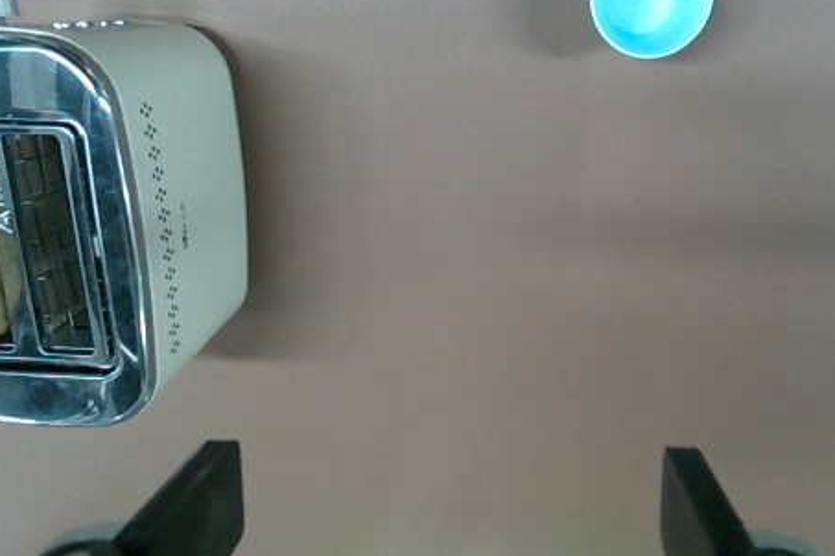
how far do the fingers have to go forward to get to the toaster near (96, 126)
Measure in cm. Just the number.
24.1
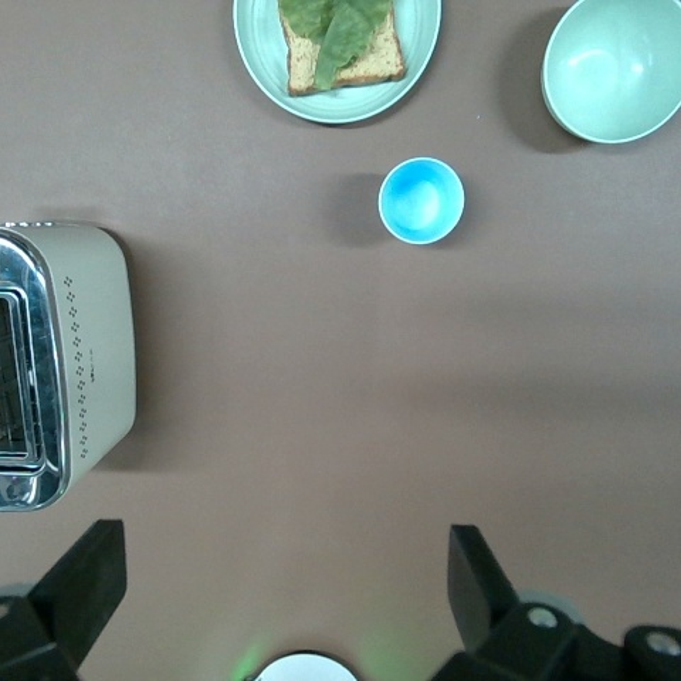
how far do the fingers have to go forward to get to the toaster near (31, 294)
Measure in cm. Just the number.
28.1
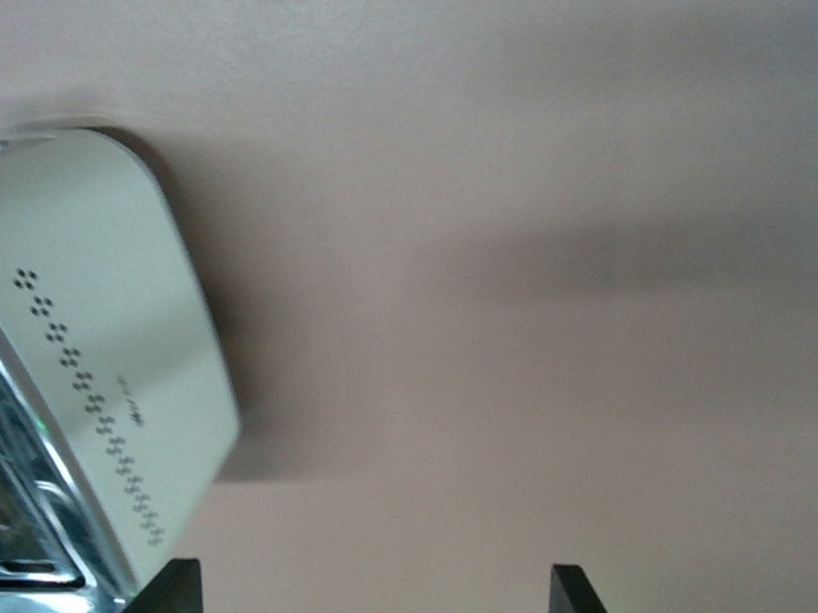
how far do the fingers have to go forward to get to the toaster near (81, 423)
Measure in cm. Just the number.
11.7
